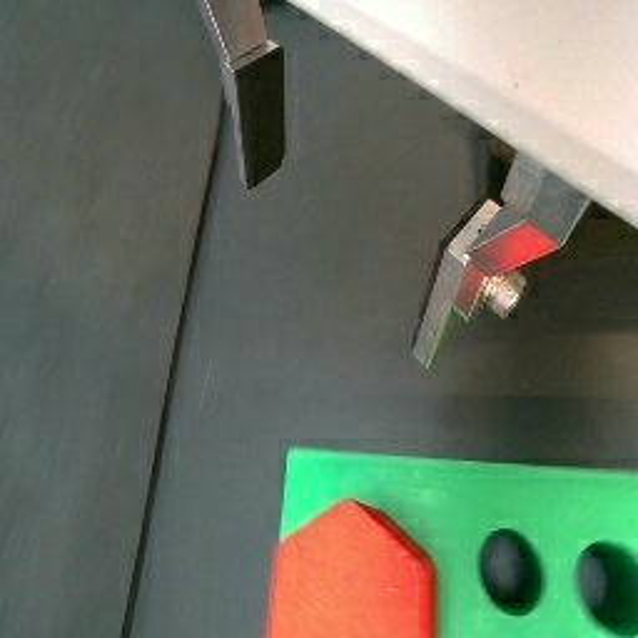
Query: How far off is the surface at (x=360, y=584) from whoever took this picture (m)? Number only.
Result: 0.113
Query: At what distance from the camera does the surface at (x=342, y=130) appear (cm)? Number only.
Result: 29.7
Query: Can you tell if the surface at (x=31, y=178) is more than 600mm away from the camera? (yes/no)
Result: No
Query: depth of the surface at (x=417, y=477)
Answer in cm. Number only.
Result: 16.3
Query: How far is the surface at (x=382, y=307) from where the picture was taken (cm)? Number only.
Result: 24.4
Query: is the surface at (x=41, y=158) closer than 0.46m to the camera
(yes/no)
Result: Yes
